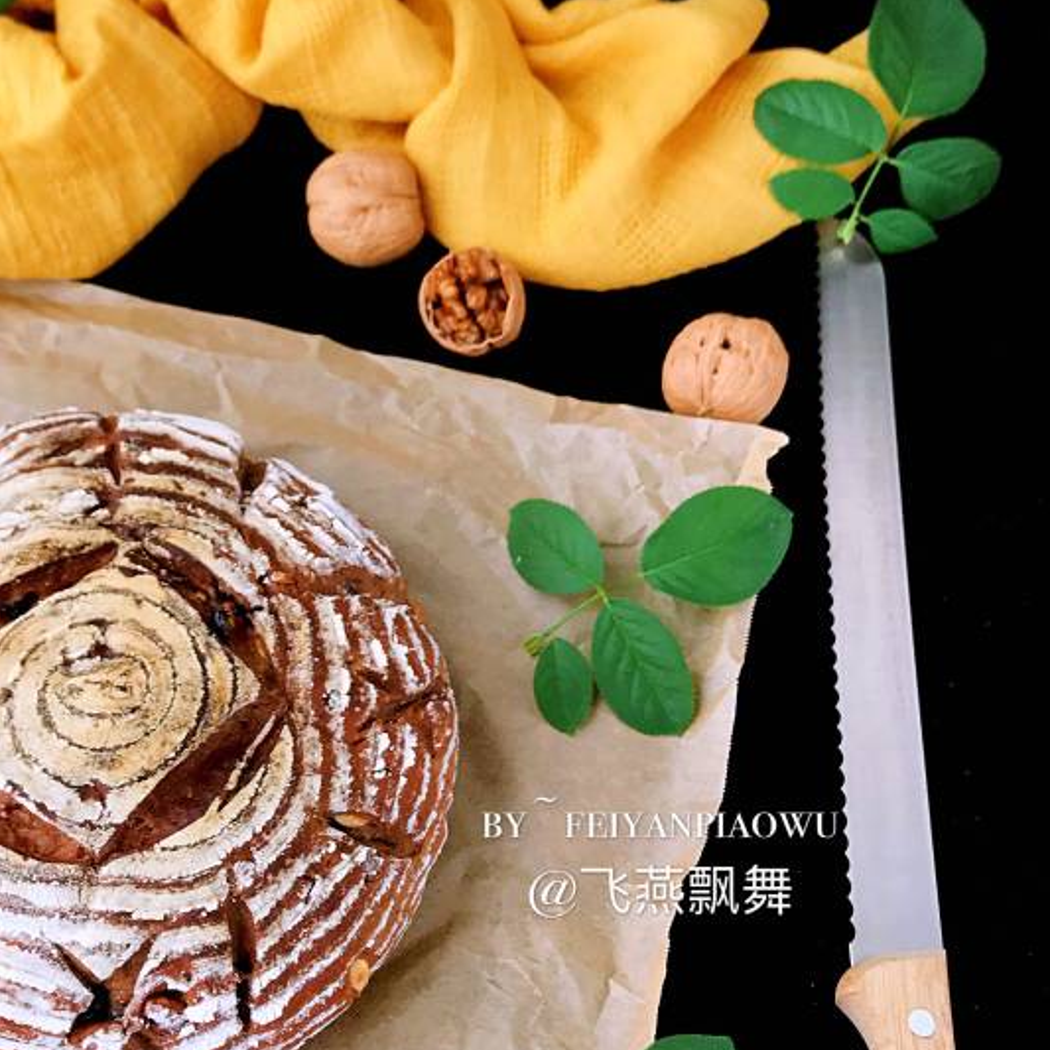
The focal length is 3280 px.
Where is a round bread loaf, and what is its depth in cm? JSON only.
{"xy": [99, 765], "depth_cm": 93.1}
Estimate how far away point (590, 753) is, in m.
1.008
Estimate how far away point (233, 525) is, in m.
0.989
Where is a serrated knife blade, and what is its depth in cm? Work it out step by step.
Pixel: (871, 615)
Endpoints: (830, 229), (897, 950)
Span in pixels = √((897 - 830)² + (950 - 229)²) = 724 px
True span ≈ 22.3 cm
Depth = focal length × true span / span in pixels = 3280 × 22.3 / 724 = 101.0 cm
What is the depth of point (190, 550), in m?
0.977
